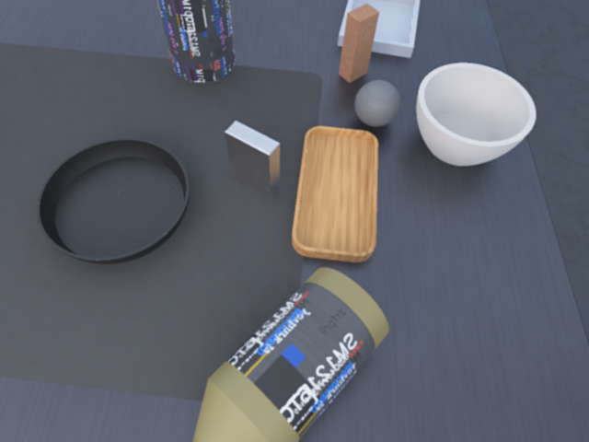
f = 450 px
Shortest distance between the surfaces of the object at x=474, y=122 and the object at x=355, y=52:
7.3 cm
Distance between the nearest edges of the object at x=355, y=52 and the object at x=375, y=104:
3.4 cm
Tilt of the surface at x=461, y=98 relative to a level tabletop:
64 deg
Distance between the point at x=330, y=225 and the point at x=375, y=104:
12.2 cm
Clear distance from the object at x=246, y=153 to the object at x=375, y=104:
10.4 cm
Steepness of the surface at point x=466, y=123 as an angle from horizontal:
0 deg
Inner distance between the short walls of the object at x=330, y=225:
12.8 cm
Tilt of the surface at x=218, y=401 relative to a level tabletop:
43 deg
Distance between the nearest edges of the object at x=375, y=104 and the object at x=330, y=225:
0.9 cm
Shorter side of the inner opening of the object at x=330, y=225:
6.2 cm
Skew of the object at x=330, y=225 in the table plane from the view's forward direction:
4 deg
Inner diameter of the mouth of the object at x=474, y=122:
9.1 cm
